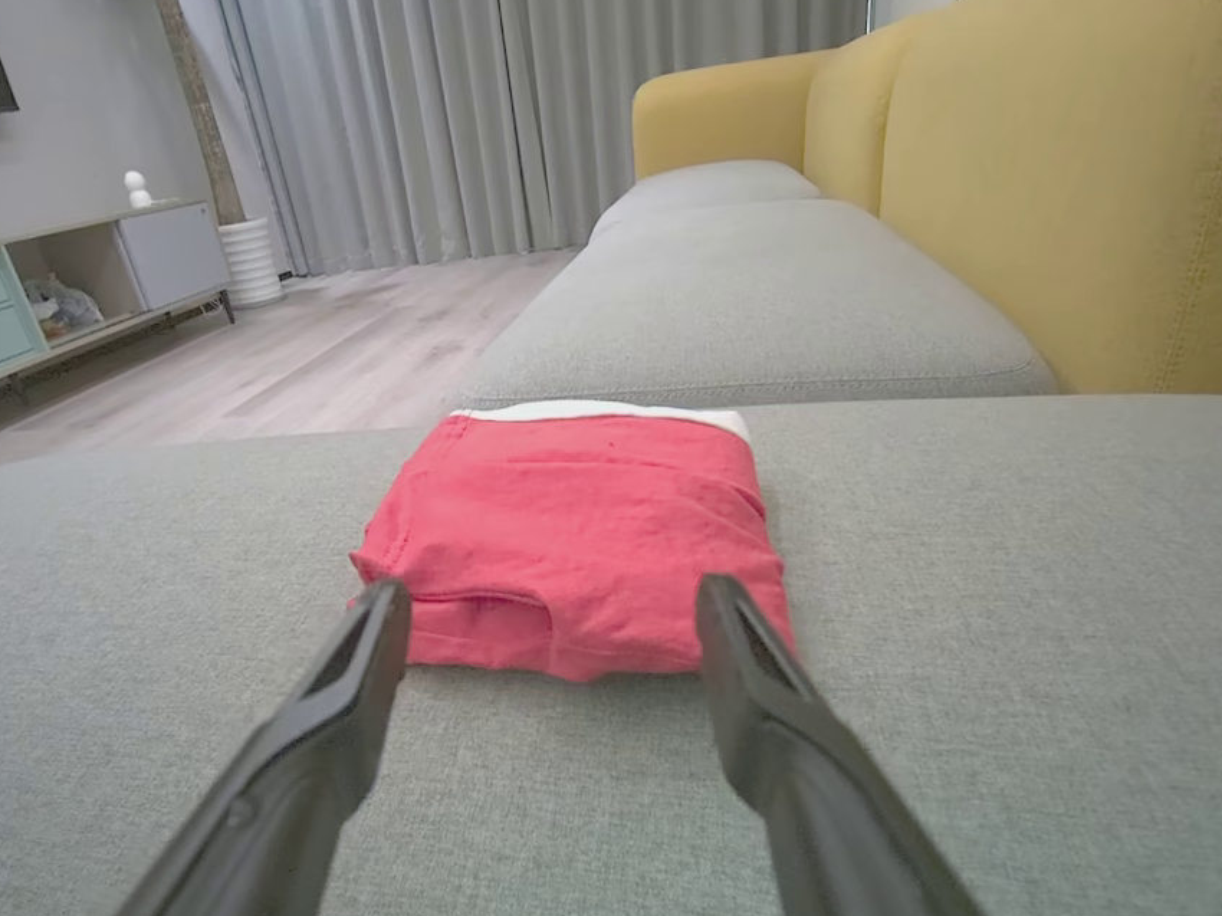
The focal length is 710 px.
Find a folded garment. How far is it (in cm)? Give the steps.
Position in the image: (577, 538)
Edge pixels: (353, 559), (765, 523)
Span in the image = sqrt((765 - 353)^2 + (559 - 523)^2) = 414 px
Actual span: about 15.6 cm
Distance from the camera = focal length * actual span / span in the image = 710 * 15.6 / 414 = 26.8 cm
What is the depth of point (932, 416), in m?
0.41
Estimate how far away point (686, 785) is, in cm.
20.9
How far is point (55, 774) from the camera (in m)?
0.25
